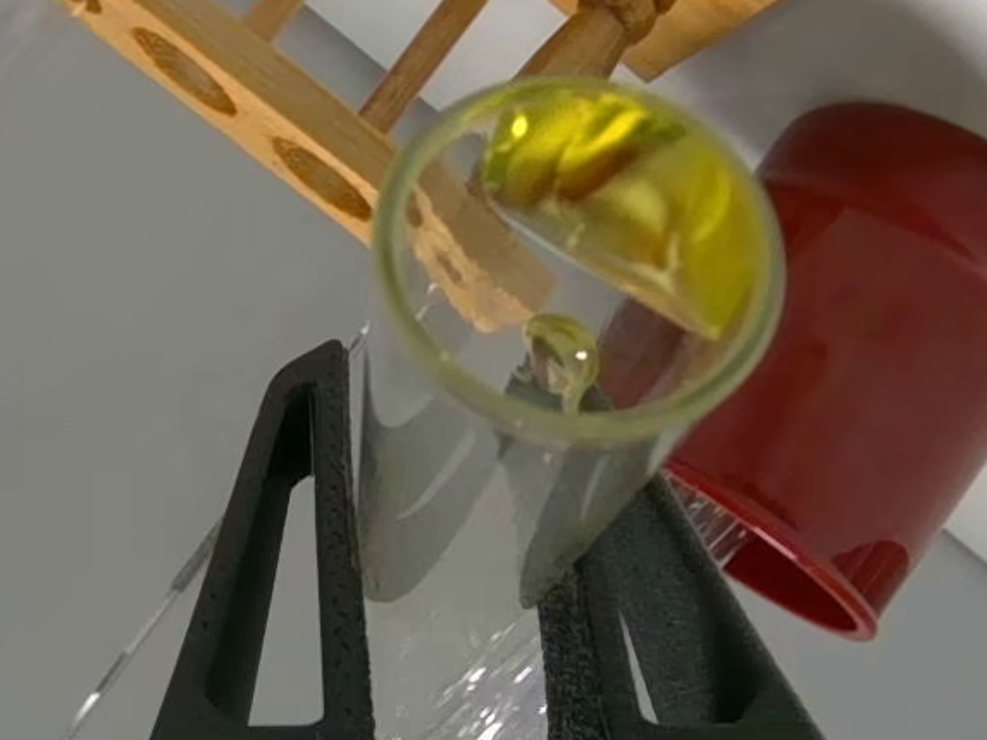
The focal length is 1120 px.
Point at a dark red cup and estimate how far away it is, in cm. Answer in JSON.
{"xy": [841, 450], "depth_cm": 20.6}
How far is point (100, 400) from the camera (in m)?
0.399
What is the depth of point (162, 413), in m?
0.403
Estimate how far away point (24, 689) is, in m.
0.402
